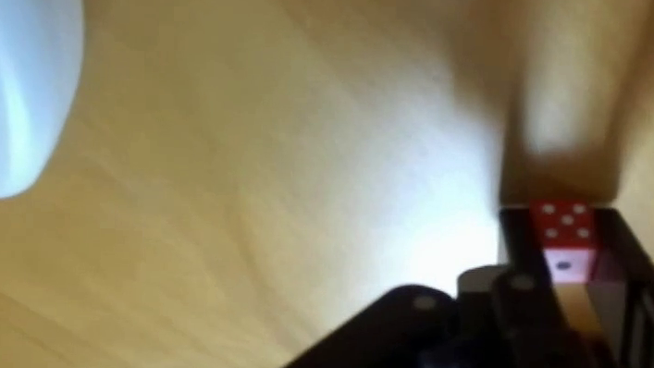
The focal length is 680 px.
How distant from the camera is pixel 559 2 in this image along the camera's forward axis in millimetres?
121

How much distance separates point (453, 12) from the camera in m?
0.125

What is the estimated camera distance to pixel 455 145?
150 mm

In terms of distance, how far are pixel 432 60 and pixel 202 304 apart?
0.109m

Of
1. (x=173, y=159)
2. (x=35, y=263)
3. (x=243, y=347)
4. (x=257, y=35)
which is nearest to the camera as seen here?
(x=257, y=35)

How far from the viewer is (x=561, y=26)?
0.407ft

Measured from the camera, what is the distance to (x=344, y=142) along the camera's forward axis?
152mm

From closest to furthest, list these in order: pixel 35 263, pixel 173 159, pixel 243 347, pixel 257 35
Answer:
pixel 257 35 < pixel 173 159 < pixel 35 263 < pixel 243 347

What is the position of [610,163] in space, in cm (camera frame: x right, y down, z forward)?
(6.6, -0.5, 15.0)

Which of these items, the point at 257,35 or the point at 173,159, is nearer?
the point at 257,35

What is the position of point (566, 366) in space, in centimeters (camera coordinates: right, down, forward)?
(3.3, 2.6, 9.1)

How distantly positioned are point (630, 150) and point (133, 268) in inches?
5.20

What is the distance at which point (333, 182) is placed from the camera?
0.162 m

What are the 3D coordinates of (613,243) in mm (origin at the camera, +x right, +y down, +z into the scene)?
(61, 13, 137)

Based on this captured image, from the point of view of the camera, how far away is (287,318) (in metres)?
0.208

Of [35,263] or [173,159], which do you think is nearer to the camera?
[173,159]

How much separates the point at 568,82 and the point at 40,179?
121 millimetres

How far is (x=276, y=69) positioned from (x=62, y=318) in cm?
11.9

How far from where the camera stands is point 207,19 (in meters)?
0.131

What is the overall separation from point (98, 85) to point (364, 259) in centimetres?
7.9

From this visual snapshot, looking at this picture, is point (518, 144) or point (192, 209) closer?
point (518, 144)

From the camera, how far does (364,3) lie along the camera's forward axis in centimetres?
12.5

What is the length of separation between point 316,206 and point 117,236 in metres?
0.052
